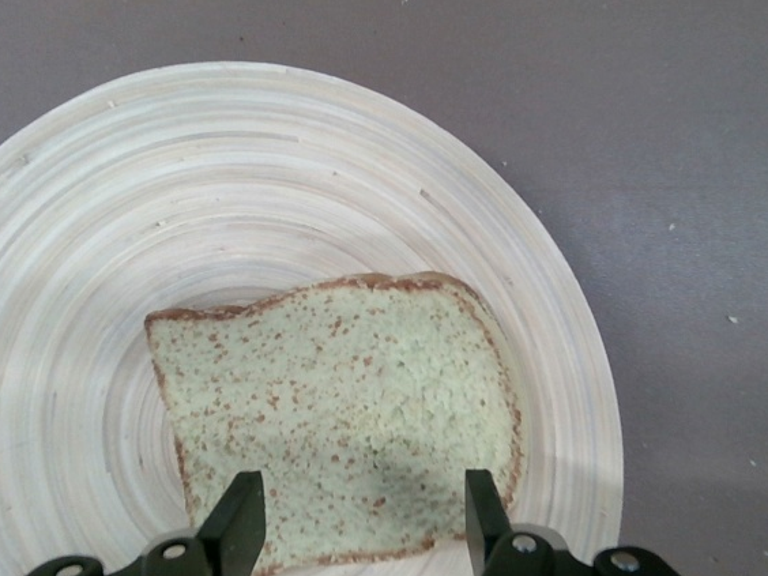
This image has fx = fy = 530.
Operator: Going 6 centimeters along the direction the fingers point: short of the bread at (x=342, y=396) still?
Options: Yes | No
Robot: No
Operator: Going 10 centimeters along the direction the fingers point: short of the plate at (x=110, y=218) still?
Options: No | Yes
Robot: No
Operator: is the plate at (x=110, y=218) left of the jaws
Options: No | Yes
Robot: Yes
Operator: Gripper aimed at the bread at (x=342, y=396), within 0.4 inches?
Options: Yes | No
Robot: No
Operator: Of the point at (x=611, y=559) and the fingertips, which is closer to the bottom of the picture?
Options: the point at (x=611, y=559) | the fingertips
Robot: the point at (x=611, y=559)
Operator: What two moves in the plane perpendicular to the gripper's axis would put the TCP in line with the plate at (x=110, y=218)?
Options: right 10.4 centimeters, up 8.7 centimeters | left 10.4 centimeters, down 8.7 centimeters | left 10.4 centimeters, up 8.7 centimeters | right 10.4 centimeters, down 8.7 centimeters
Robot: left 10.4 centimeters, up 8.7 centimeters
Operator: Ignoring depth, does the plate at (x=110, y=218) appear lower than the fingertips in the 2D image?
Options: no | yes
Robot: no
